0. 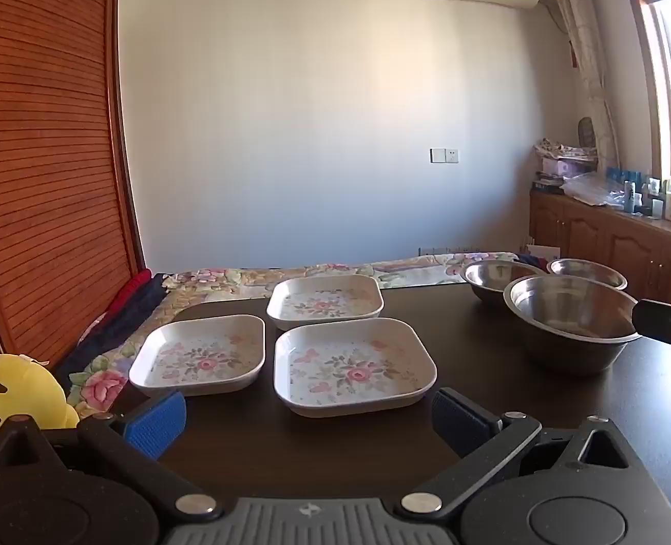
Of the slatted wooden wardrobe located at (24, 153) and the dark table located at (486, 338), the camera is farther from the slatted wooden wardrobe.
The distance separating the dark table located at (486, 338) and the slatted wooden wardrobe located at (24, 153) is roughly 3 feet.
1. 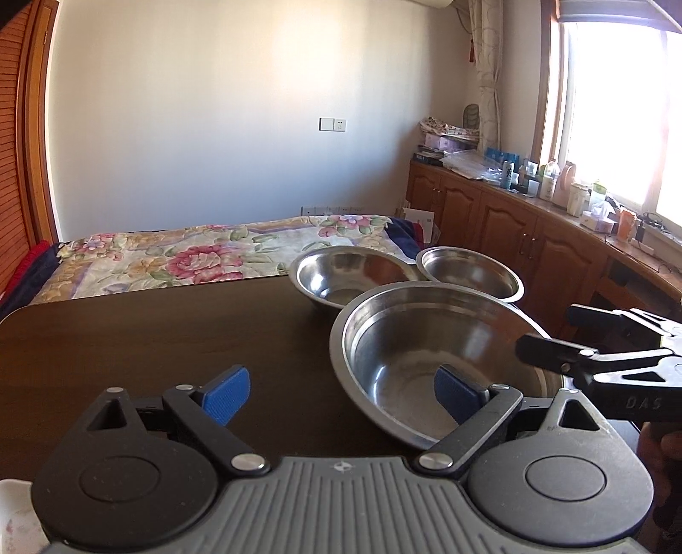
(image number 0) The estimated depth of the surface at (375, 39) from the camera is 6 feet.
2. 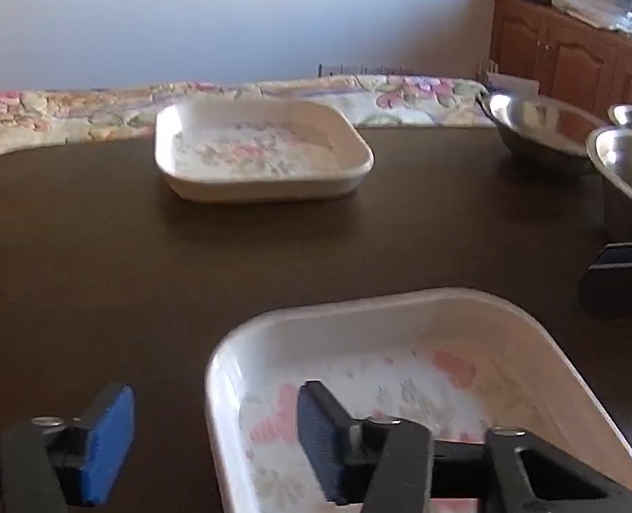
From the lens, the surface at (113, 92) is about 4 feet away.
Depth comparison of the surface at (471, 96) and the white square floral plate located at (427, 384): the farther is the surface at (471, 96).
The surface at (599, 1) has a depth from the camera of 5 feet.
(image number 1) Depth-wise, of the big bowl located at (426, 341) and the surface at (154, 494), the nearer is the surface at (154, 494).
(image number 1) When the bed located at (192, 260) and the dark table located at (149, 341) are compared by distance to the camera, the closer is the dark table.
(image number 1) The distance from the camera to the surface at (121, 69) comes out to 4 feet.
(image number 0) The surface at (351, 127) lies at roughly 7 feet from the camera.
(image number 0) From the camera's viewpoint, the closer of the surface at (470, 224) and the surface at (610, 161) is the surface at (610, 161).
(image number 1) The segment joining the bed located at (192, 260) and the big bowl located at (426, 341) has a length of 3 feet.
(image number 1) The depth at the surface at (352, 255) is 1 foot.
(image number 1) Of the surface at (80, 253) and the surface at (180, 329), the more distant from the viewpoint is the surface at (80, 253).
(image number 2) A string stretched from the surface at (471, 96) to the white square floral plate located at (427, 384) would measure 4 feet.
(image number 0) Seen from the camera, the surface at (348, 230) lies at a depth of 7 feet.
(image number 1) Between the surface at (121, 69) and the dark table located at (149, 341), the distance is 6 feet.
